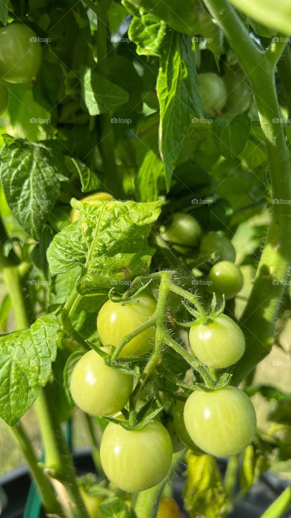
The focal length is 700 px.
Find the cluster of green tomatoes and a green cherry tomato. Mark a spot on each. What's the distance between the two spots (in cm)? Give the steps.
Cluster of green tomatoes: pixel (201, 406), depth ≈ 27.0 cm
Green cherry tomato: pixel (136, 456), depth ≈ 26.5 cm
Difference in the image plane ≈ 3.1 cm
Depth difference = 27.0 − 26.5 = 0.5 cm
Distance = √(difference in the image plane² + depth difference²) = √(3.1² + 0.5²) = 3.1 cm
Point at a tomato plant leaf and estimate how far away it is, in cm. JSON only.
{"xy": [175, 97], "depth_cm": 29.4}
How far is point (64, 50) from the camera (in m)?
0.346
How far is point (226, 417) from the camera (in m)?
0.268
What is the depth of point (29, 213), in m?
0.325
